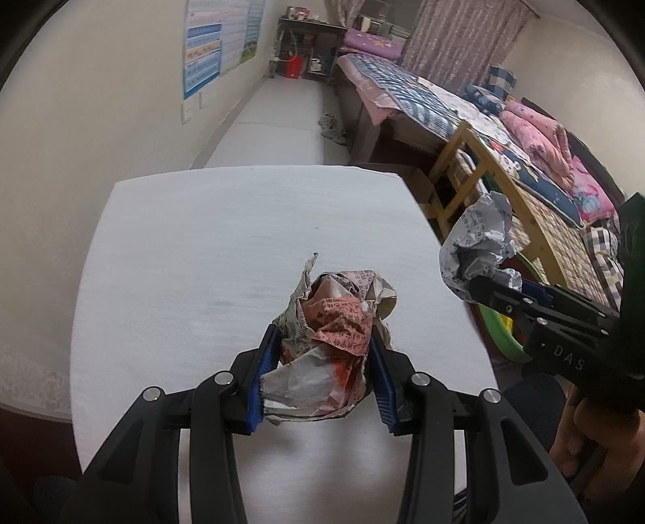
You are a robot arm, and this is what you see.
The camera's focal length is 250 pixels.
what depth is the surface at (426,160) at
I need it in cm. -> 89.0 centimetres
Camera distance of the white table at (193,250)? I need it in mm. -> 274 millimetres
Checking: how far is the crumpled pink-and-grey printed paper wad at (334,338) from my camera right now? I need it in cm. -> 9.0 centimetres
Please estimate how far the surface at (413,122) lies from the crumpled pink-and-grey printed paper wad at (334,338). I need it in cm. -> 92.4 centimetres
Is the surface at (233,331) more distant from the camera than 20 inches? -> no
